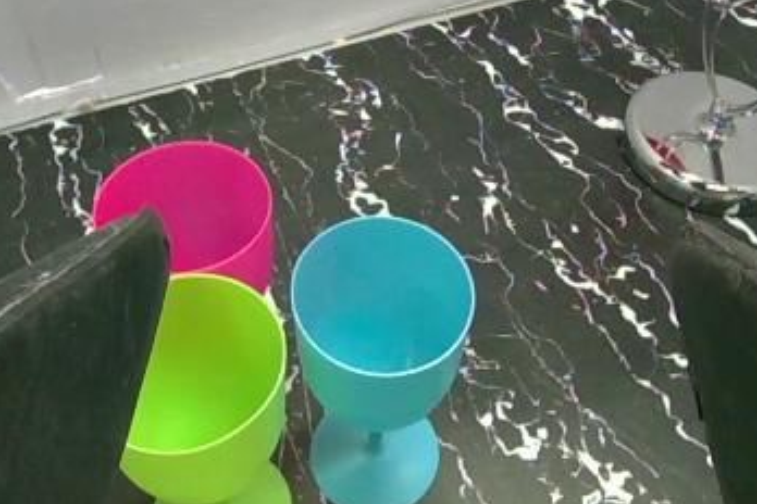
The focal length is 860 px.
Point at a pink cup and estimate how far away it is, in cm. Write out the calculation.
Location: (212, 196)
Edge pixels: (100, 185), (272, 225)
Size in pixels = √((272 − 100)² + (225 − 185)²) = 177 px
True size ≈ 8.5 cm
Depth = focal length × true size ÷ size in pixels = 860 × 8.5 ÷ 177 = 41.3 cm
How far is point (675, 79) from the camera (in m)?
0.71
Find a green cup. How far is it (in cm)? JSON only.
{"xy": [212, 402], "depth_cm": 39.6}
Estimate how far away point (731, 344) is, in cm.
12.0
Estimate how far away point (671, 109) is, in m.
0.69
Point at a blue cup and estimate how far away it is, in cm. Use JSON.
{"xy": [381, 287], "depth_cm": 42.7}
